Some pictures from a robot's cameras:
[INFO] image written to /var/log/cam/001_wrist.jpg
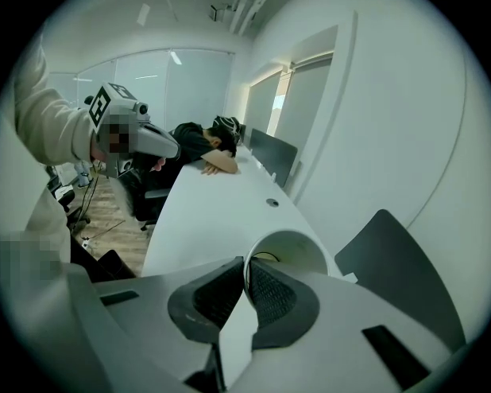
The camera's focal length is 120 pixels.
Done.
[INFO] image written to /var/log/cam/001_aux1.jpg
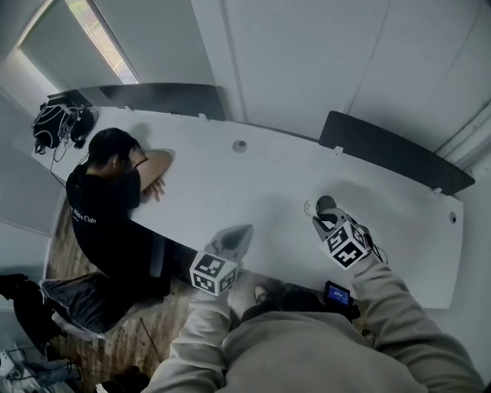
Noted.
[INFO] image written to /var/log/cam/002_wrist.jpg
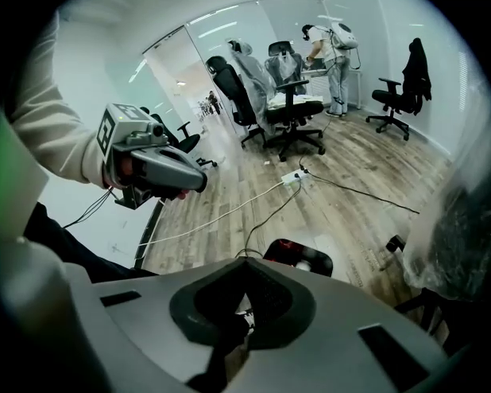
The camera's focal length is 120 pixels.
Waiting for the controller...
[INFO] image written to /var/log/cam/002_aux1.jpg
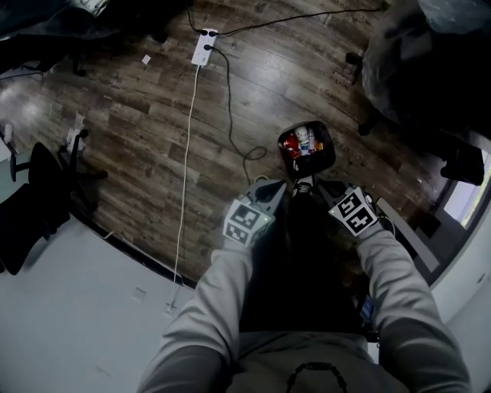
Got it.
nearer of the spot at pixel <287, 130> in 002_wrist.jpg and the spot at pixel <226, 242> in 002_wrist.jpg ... The spot at pixel <226, 242> in 002_wrist.jpg
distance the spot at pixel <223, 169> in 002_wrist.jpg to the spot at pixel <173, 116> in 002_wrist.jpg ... 87 inches
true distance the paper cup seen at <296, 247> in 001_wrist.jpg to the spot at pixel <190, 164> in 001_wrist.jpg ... 33 inches
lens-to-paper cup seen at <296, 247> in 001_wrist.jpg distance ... 5 inches
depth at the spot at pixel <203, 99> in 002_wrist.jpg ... 131 inches
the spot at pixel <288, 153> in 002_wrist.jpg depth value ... 48 inches
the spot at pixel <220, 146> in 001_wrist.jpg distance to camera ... 32 inches
